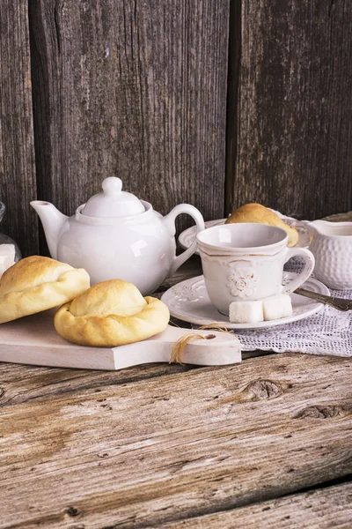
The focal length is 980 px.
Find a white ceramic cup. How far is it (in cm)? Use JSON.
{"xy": [247, 263], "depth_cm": 102.3}
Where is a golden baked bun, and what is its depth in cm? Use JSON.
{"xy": [111, 316], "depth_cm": 95.9}
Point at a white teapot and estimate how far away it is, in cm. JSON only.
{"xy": [117, 236], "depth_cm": 107.5}
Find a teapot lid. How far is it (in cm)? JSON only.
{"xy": [113, 201], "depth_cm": 109.1}
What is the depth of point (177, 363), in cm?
97.7
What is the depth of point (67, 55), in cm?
122.7
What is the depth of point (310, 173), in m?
1.445
